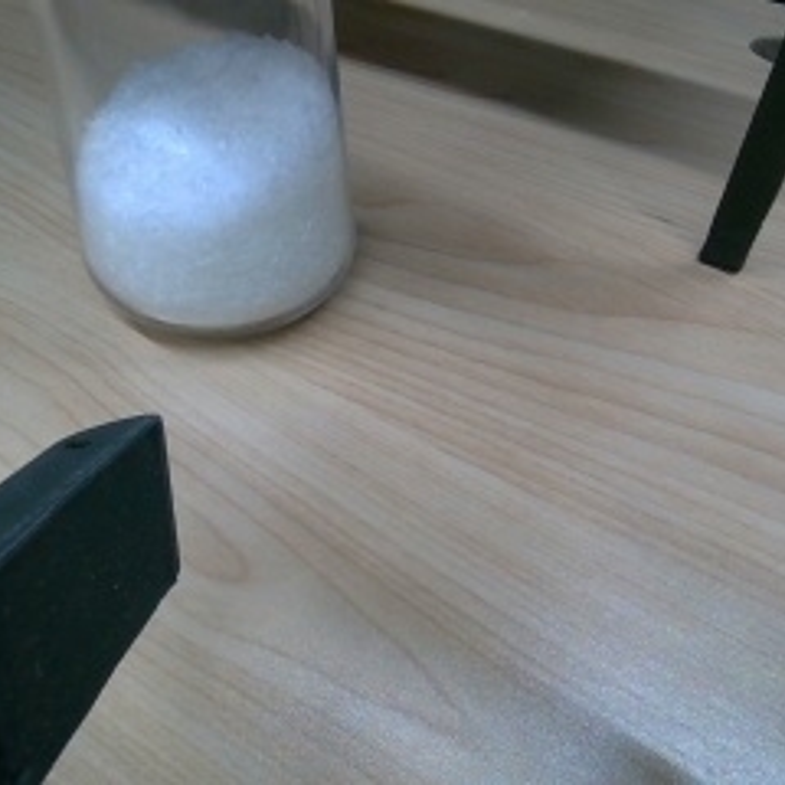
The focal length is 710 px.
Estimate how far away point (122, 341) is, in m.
0.144
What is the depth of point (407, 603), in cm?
10.9
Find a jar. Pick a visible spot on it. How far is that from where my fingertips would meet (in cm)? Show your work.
Where the fingertips would meet: at (500, 434), depth: about 11.2 cm
Jar: at (197, 80), depth: about 11.7 cm
Ahead = object depth - fingertip depth = 11.7 - 11.2 = 0.5 cm
Right of the fingertips: about -5.0 cm
Down from the fingertips: about -5.8 cm
Straight-line distance = sqrt(ahead^2 + right^2 + down^2) = sqrt(0.5^2 + (-5.0)^2 + (-5.8)^2) = 7.7 cm
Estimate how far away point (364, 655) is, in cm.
10.2
